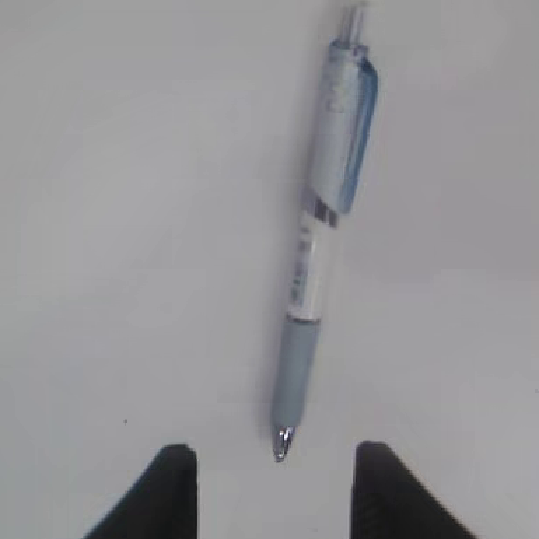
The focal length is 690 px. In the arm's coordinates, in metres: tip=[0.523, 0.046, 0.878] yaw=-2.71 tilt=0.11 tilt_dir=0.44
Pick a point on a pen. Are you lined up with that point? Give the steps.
Pen: at (347, 97)
Where the gripper would land: (308, 293)
Offset right in the image ≈ 0.009 m
Offset up in the image ≈ 0.058 m
Image right, in the arm's axes = (cos(yaw), sin(yaw)) = (cos(-2.71), sin(-2.71)) = (-0.908, -0.418)
Image up, in the arm's axes = (-sin(yaw), cos(yaw)) = (0.418, -0.908)
Move = offset right × image right + offset up × image up = 0.009 × (-0.908, -0.418) + 0.058 × (0.418, -0.908) = (0.016, -0.056) m
Target = tip + move = (0.523, 0.046) + (0.016, -0.056) = (0.539, -0.010) m
Distance to move = √(0.016² + (-0.056)²) = 0.058 m
Lined up (within 0.02 m)? 0.058 ≥ 0.02, so no
